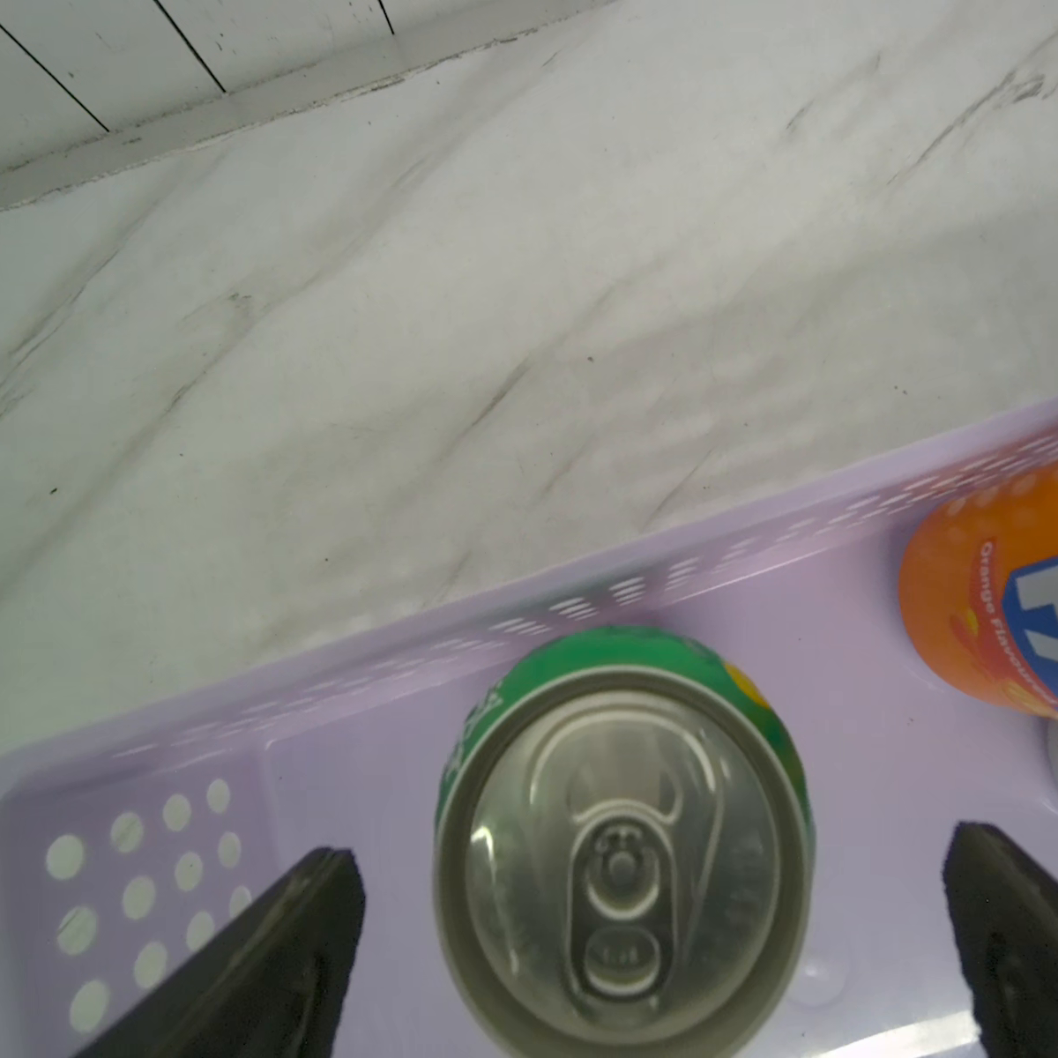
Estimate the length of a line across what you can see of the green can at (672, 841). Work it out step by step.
True size ≈ 5.4 cm
Opposite edges: (435, 841), (814, 841)
Size in the image = 814 − 435 = 379 px
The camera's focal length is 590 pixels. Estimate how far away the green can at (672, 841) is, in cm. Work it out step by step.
Distance from the camera = focal length × true size / size in the image = 590 × 5.4 / 379 = 8.4 cm
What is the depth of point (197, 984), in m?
0.065
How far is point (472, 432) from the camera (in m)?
0.206
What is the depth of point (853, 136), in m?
0.216
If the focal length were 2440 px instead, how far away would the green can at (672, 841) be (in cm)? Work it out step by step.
Distance from the camera = focal length × true size / size in the image = 2440 × 5.4 / 379 = 34.8 cm
